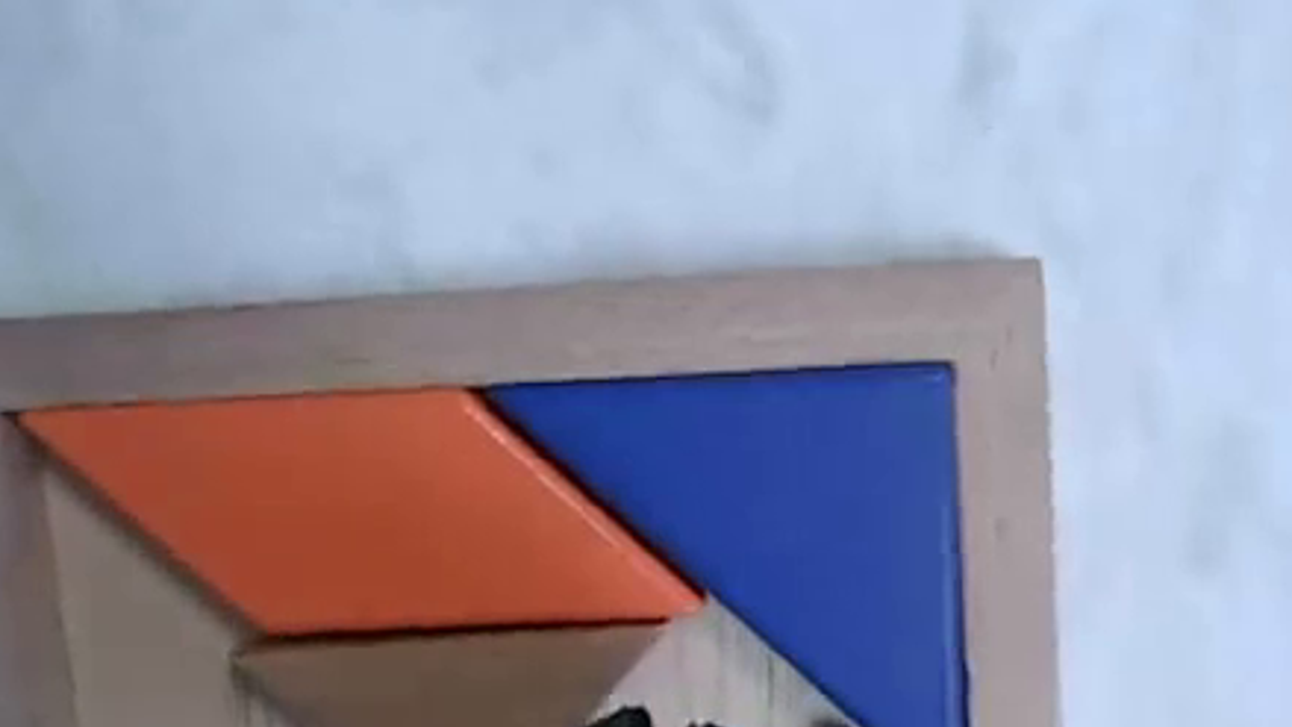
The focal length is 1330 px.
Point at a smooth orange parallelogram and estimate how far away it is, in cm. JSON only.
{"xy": [334, 510], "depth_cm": 15.2}
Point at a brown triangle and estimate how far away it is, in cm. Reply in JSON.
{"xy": [445, 707], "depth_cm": 15.8}
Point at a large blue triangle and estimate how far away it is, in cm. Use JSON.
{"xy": [799, 493], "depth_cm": 14.7}
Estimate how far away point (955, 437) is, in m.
0.14
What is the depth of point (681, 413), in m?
0.15
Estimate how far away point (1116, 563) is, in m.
0.15
